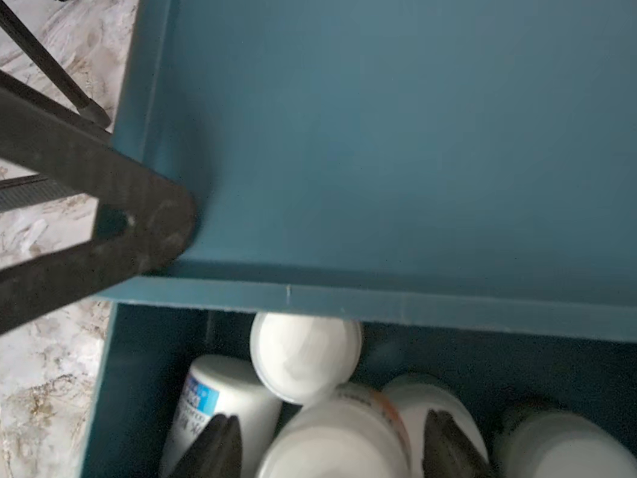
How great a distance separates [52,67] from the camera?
32.0 cm

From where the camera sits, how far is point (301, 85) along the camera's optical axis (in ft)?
0.336

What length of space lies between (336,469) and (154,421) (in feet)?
0.228

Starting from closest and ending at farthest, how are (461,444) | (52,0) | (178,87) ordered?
(461,444) < (178,87) < (52,0)

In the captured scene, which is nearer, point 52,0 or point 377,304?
point 377,304

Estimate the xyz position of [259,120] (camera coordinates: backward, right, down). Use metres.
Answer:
(-0.103, -0.015, -0.029)

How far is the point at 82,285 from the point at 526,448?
0.389 ft

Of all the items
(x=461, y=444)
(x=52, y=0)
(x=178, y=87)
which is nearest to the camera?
(x=461, y=444)

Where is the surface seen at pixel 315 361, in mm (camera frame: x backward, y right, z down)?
(-124, -1, 33)

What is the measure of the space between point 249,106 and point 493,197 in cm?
6.4

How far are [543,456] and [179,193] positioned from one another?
0.371 feet

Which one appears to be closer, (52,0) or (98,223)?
(98,223)

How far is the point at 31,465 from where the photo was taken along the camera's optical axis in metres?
0.336

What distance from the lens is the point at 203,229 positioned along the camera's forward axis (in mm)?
100

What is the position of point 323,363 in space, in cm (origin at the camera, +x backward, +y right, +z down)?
(-12.4, 0.2, 3.4)

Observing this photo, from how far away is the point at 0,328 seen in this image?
7.3cm

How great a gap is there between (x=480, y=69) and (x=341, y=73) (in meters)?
0.034

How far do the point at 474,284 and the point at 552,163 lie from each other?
0.032 m

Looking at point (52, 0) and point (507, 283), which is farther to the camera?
point (52, 0)

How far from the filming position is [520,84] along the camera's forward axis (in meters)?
0.094

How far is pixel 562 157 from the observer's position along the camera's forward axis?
0.090 m

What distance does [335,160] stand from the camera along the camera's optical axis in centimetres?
9.8

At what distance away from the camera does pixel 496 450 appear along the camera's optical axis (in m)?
0.133
